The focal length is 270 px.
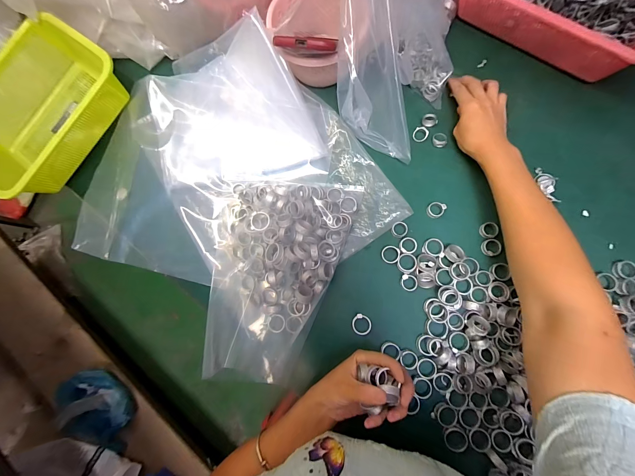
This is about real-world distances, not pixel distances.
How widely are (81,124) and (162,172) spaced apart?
0.133 meters

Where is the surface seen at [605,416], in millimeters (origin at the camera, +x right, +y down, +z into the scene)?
(208, 129, 193)

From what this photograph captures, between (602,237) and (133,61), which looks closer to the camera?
(602,237)

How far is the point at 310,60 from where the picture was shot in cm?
37.6

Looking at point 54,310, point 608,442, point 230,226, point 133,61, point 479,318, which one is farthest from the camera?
point 54,310

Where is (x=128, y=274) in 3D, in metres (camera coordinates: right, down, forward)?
(-0.808, 0.158, 1.146)

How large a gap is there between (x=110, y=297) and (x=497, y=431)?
1.368m

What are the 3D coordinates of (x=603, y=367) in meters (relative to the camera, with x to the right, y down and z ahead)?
(0.236, 0.107, 0.221)

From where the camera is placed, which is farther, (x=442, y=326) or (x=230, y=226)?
(x=230, y=226)

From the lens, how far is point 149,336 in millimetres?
1141

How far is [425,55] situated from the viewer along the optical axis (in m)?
0.431

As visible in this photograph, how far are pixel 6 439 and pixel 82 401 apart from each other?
401 mm

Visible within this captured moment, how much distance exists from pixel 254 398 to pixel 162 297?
1.934 feet

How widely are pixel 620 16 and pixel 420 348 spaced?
0.554 m

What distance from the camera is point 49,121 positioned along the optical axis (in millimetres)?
481

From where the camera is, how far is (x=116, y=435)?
2.809 feet

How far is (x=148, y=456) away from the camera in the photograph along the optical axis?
0.896 m

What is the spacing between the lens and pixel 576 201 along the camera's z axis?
391mm

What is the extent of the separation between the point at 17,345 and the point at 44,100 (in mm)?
1210

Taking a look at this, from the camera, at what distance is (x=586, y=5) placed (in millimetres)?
389

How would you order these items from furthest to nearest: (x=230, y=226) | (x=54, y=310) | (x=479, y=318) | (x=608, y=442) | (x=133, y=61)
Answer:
(x=54, y=310)
(x=133, y=61)
(x=230, y=226)
(x=479, y=318)
(x=608, y=442)

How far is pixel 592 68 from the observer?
38.7cm

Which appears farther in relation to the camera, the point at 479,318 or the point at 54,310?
the point at 54,310
